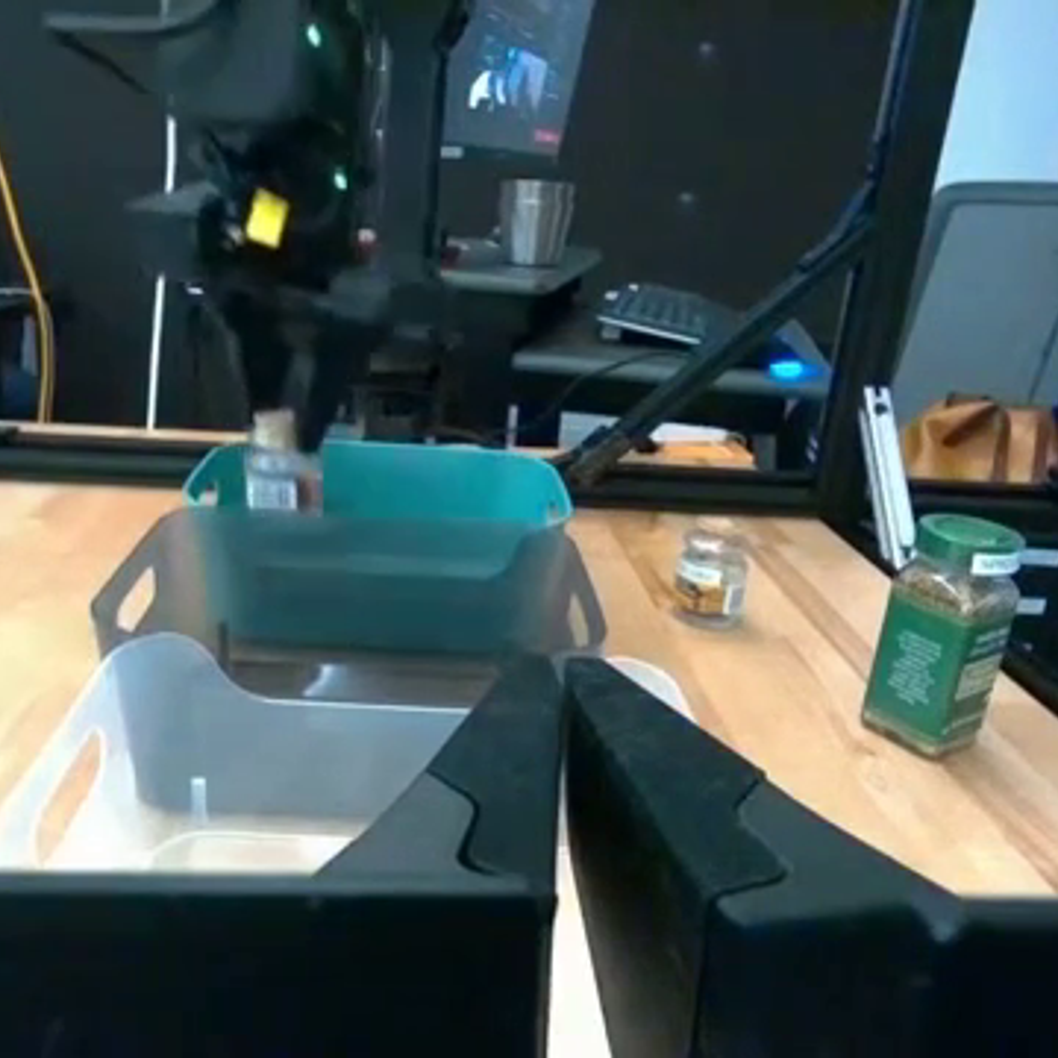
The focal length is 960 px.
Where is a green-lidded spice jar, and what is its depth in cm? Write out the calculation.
Location: (953, 589)
Edge pixels: (910, 746), (978, 521)
Apparent size = √((978 − 910)² + (746 − 521)²) = 235 px
Actual size ≈ 11.1 cm
Depth = focal length × actual size ÷ apparent size = 960 × 11.1 ÷ 235 = 45.3 cm
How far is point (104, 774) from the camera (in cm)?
39.3
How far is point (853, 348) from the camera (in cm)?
75.4
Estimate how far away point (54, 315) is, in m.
2.50
